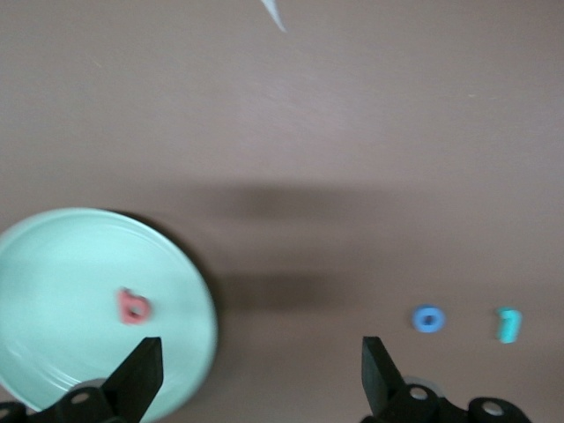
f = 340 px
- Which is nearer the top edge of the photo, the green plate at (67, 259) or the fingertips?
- The green plate at (67, 259) is closer to the top edge than the fingertips.
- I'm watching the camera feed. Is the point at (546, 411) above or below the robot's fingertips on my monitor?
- The point at (546, 411) appears below the robot's fingertips in the picture.
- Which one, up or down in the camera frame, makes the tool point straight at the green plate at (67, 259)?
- Up.
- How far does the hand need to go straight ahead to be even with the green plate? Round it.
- 0.13 meters along the approach axis.
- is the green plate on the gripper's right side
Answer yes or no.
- no
